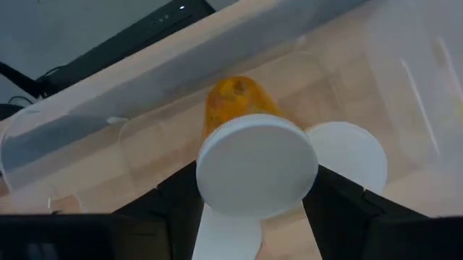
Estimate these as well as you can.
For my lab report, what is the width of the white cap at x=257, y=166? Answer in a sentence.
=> To fit around the white cap at x=257, y=166, the fingers should spread 42 mm.
